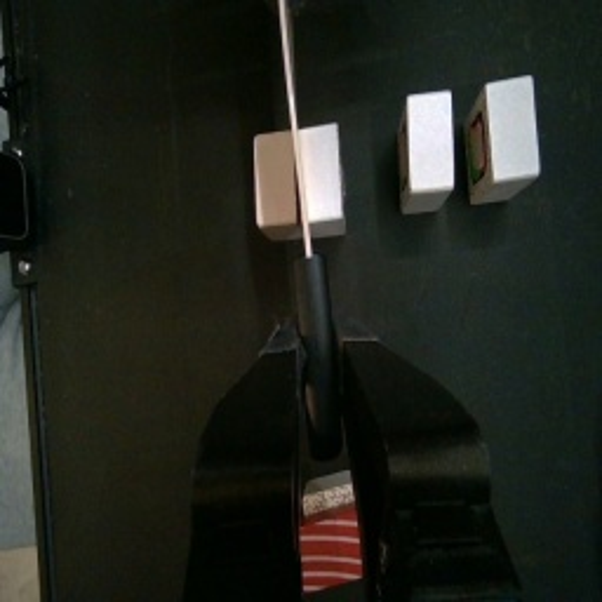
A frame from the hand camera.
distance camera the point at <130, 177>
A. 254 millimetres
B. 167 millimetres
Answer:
A
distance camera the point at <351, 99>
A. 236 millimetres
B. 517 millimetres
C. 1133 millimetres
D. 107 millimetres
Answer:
A
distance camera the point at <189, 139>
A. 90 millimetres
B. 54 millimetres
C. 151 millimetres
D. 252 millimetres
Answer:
D
